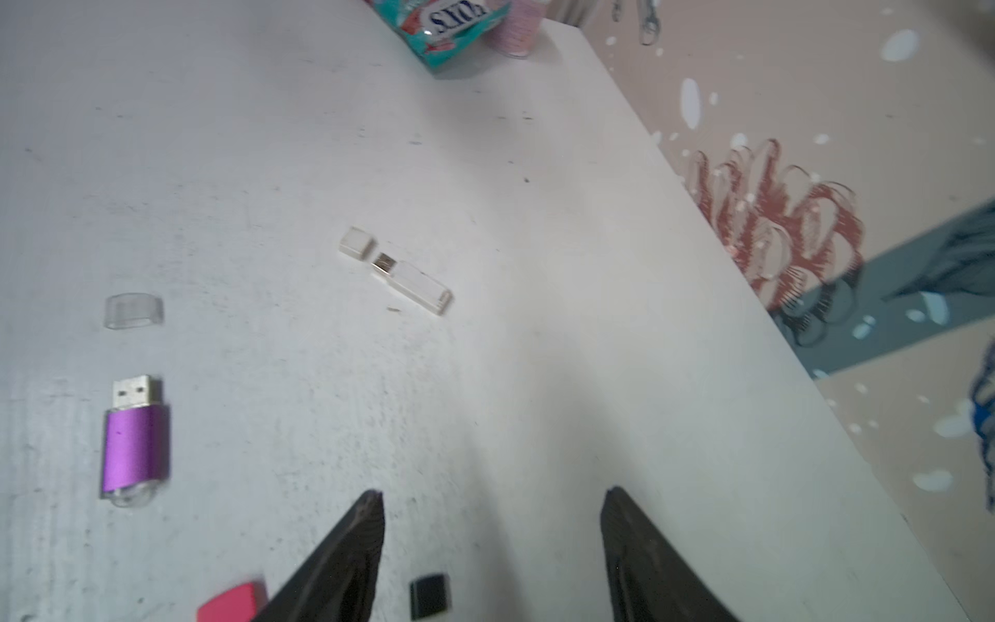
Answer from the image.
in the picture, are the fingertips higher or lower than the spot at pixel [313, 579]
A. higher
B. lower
A. higher
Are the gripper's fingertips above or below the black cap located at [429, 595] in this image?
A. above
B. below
A. above
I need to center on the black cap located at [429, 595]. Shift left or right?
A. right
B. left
B. left
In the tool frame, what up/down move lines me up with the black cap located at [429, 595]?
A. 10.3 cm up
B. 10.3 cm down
B. 10.3 cm down
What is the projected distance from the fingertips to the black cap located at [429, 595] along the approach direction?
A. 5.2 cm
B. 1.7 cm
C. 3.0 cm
C. 3.0 cm
